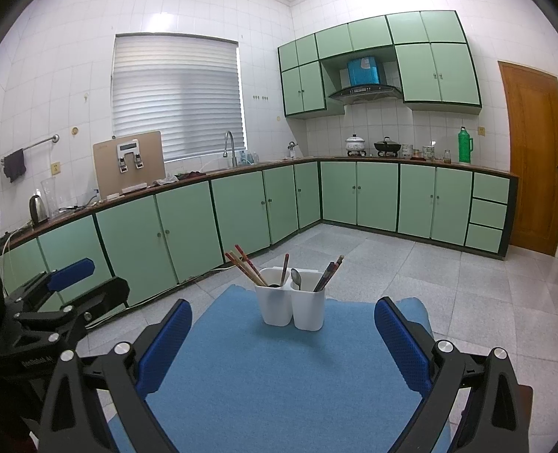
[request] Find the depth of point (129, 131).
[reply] Maybe 1.518 meters.
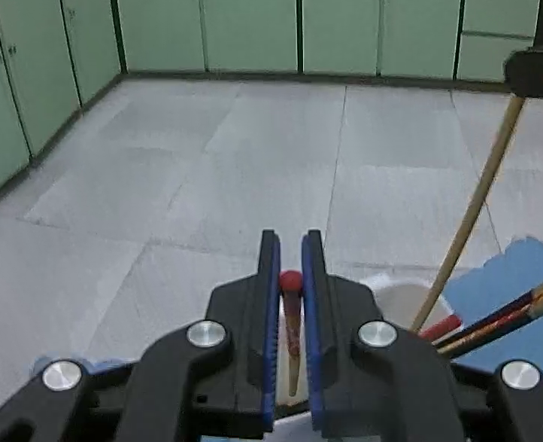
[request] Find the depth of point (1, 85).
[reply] Maybe 1.357 meters.
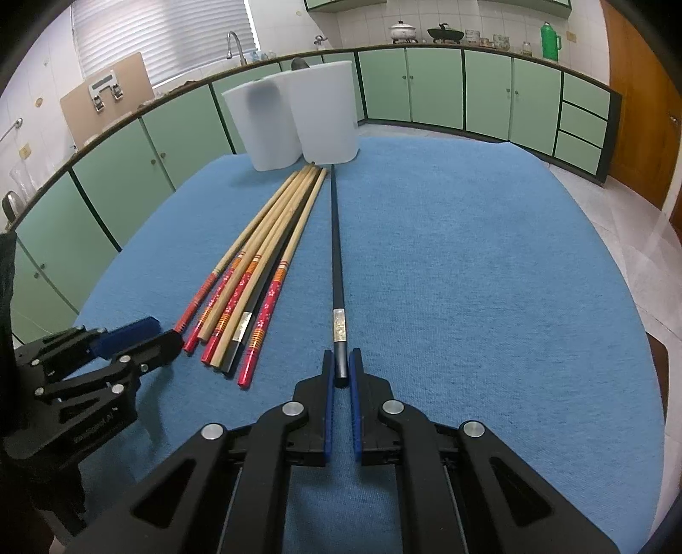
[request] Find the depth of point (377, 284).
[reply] Maybe 0.153 meters.
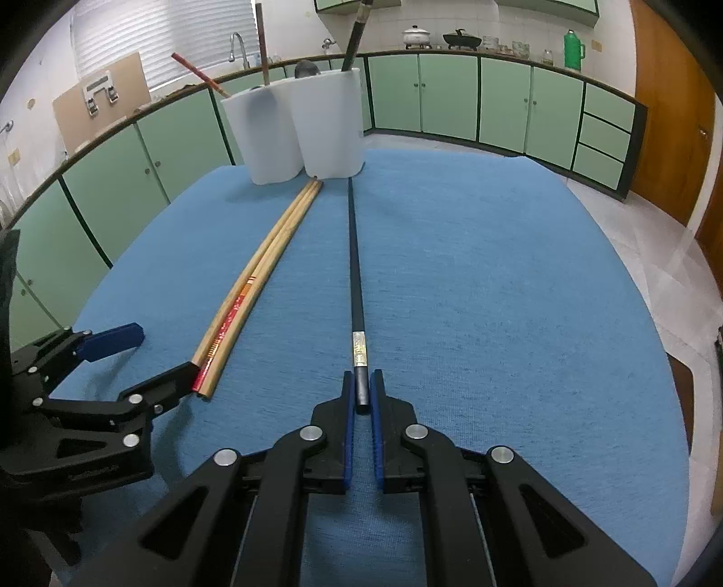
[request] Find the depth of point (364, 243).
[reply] Maybe 0.195 meters.
